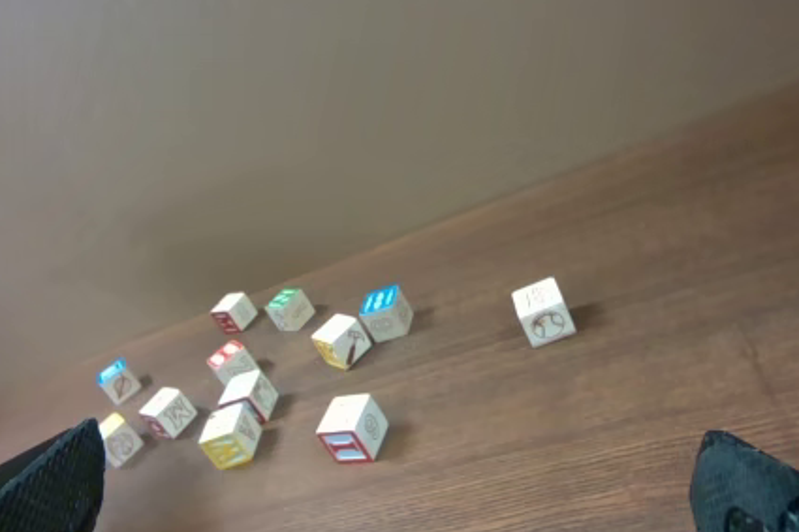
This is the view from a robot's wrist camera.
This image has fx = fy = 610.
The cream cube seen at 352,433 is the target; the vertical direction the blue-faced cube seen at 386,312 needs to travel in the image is down.
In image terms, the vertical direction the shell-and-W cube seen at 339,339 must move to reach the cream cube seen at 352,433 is down.
